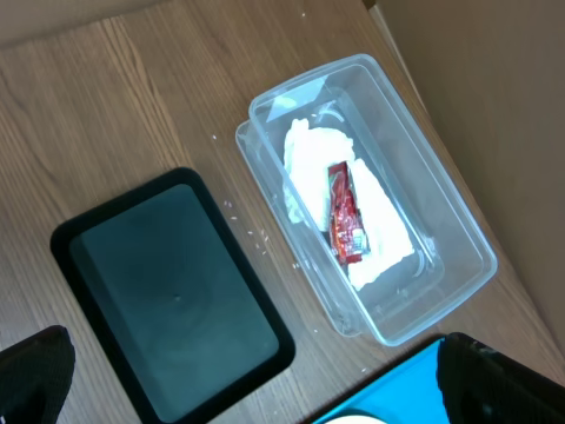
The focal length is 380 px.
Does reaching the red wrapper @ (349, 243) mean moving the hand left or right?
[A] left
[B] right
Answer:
B
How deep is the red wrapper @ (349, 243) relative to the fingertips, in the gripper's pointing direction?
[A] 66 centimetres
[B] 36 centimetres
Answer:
B
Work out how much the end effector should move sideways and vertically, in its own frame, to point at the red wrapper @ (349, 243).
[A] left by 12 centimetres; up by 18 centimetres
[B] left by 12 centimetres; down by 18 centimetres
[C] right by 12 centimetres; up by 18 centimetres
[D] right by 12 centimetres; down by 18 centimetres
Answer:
D
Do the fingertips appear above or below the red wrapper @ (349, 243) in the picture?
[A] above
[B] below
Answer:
B
